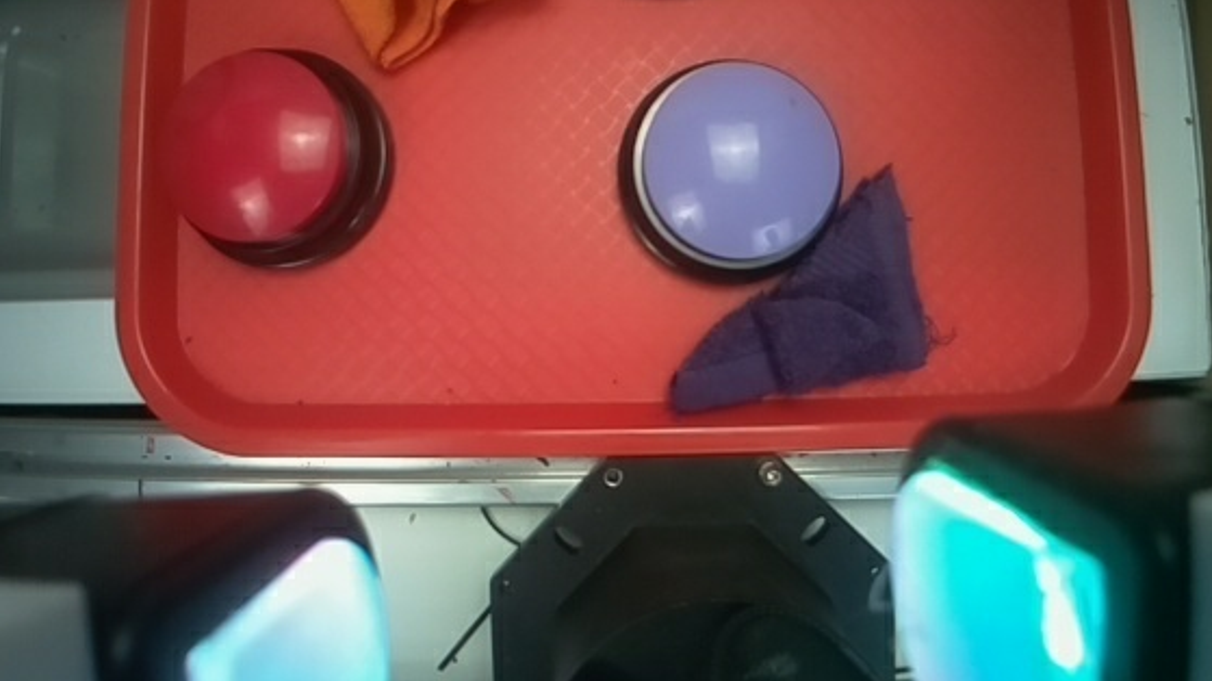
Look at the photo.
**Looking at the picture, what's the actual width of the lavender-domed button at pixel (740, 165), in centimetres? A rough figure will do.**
8 centimetres

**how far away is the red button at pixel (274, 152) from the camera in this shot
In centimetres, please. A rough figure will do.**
26 centimetres

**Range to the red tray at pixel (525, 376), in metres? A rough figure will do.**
0.29 metres

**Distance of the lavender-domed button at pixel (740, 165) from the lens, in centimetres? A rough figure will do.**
27 centimetres

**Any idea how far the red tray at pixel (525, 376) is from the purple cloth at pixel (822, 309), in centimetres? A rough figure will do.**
12 centimetres

